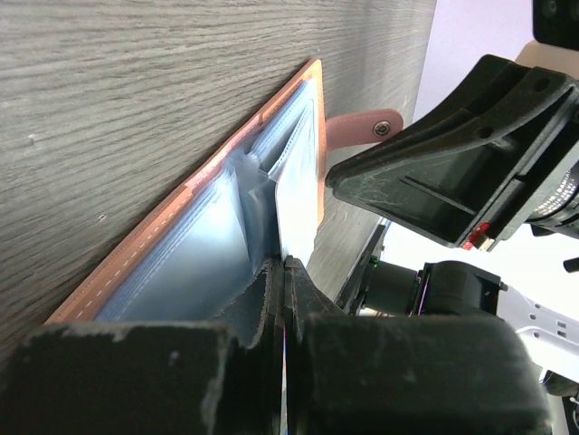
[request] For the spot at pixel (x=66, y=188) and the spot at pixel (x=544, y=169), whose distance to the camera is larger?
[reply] The spot at pixel (x=544, y=169)
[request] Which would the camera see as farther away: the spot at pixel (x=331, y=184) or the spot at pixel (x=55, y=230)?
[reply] The spot at pixel (x=331, y=184)
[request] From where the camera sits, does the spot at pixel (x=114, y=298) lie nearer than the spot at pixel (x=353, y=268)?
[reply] Yes
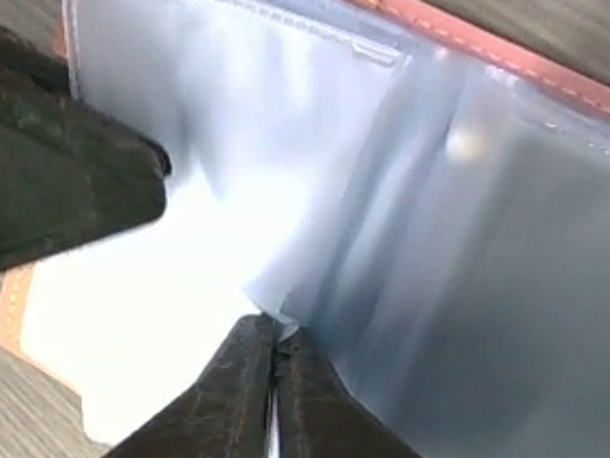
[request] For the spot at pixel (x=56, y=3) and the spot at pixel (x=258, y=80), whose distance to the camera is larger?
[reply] The spot at pixel (x=56, y=3)
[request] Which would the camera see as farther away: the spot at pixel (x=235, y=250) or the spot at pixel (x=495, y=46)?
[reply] The spot at pixel (x=235, y=250)
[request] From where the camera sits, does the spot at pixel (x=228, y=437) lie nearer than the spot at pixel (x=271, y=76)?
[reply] Yes
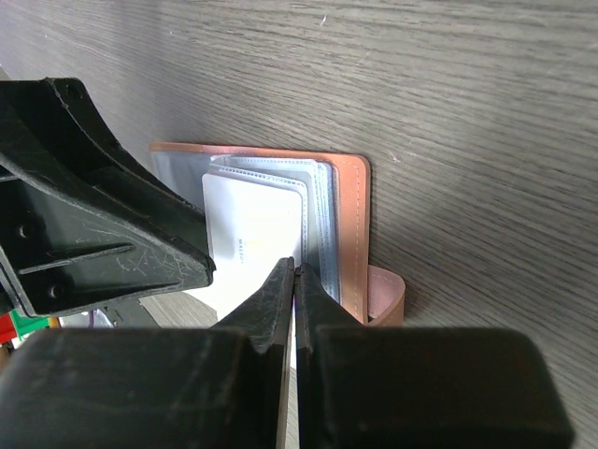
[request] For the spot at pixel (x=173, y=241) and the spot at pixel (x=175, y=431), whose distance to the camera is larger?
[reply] The spot at pixel (x=173, y=241)
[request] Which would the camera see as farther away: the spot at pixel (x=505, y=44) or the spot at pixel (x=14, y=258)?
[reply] The spot at pixel (x=14, y=258)
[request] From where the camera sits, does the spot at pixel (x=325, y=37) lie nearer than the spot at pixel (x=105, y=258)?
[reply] Yes
